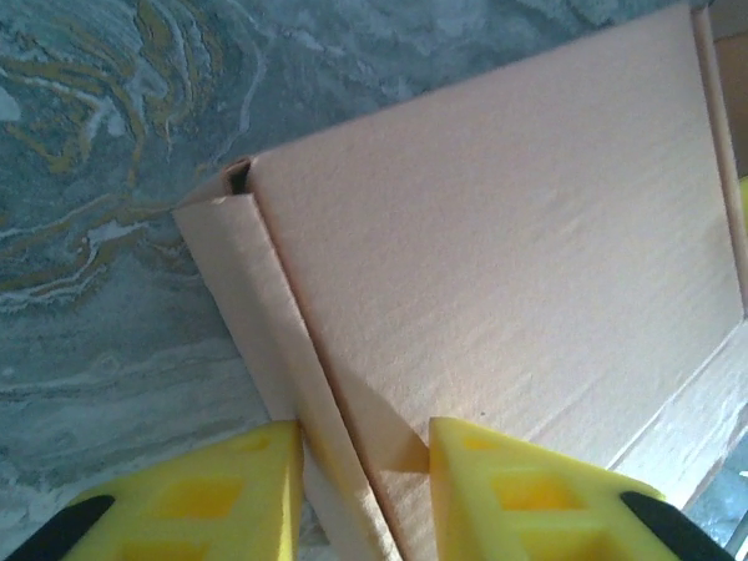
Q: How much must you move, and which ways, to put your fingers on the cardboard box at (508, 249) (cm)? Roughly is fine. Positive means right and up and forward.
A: [3, 3, 2]
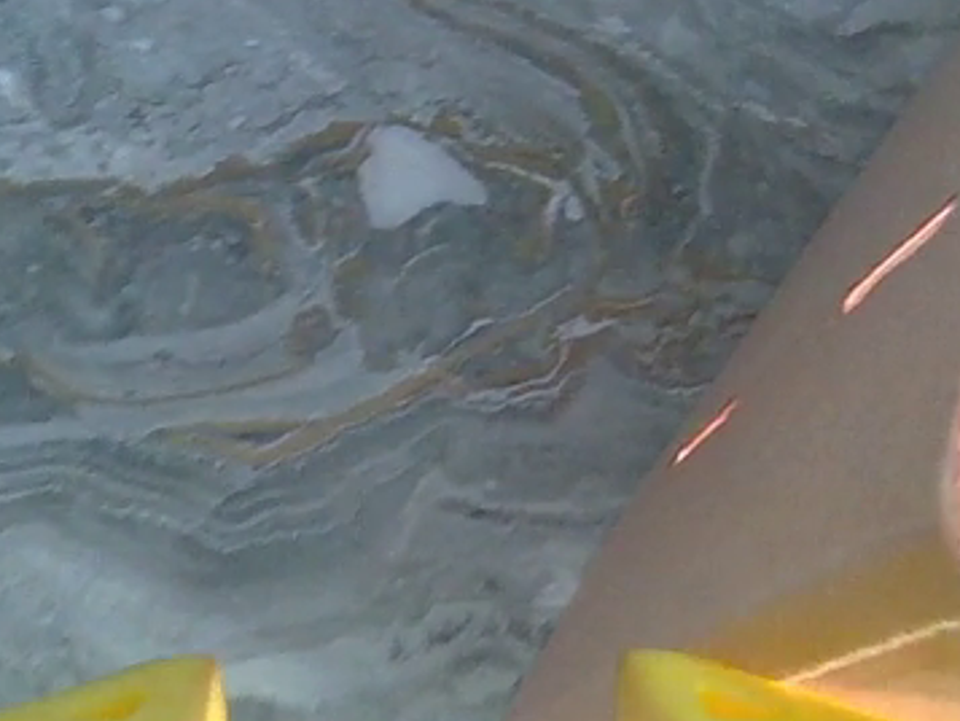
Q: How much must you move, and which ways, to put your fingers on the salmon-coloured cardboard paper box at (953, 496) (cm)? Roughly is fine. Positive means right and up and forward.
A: [3, 3, -1]
